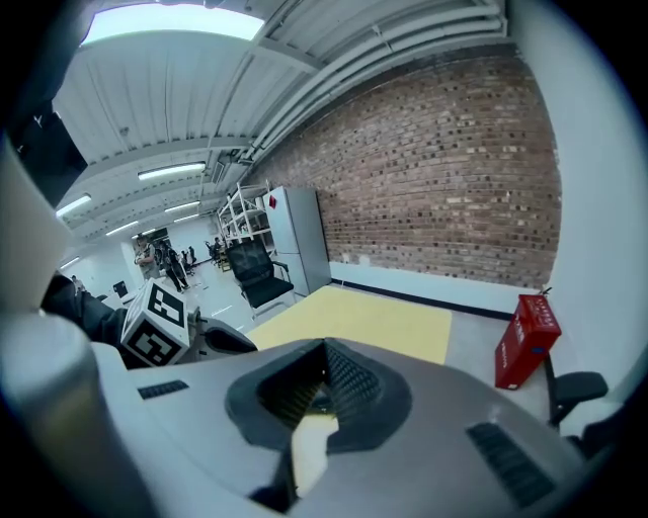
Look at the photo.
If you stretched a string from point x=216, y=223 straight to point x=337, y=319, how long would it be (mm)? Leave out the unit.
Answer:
5695
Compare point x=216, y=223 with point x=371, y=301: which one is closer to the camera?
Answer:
point x=371, y=301
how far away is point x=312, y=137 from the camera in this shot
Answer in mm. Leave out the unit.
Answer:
1741
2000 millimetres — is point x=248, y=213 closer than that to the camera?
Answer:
No.
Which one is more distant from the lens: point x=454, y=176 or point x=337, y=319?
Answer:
point x=454, y=176
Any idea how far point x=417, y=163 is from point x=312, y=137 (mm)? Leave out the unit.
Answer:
1427
